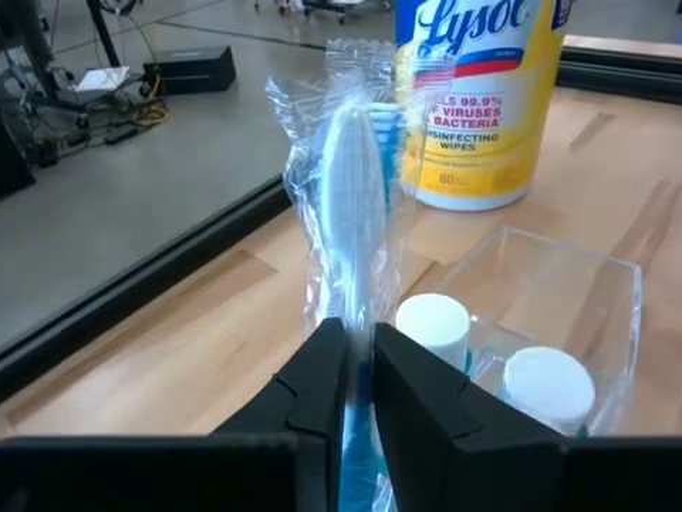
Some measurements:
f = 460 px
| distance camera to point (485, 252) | 313 mm |
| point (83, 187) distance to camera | 2269 mm |
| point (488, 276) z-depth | 296 mm |
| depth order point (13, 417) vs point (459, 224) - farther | point (459, 224) |
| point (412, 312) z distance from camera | 147 mm |
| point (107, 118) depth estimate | 2852 mm |
